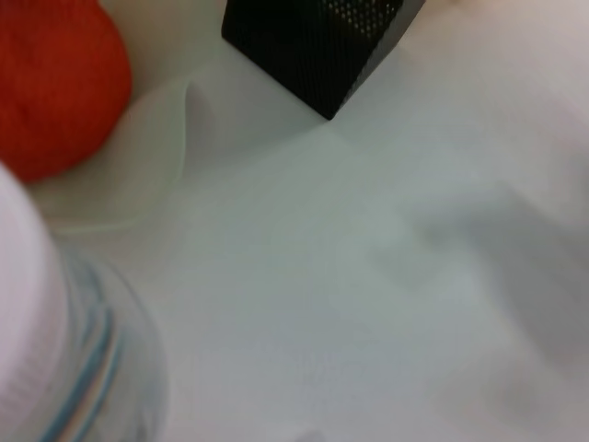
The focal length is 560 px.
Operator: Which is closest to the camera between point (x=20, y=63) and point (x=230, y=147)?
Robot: Point (x=20, y=63).
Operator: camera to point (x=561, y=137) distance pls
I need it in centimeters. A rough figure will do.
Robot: 32 cm.
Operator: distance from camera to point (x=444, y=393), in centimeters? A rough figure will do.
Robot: 24 cm.
